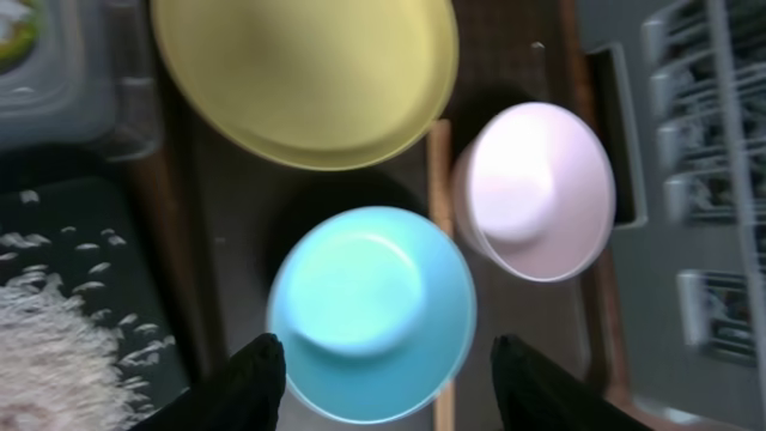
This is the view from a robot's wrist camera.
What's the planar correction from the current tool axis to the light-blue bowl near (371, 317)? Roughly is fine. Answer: Move the gripper 1 centimetre left and 10 centimetres down.
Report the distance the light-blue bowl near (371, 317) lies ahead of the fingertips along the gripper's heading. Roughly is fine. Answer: Around 13 centimetres to go.
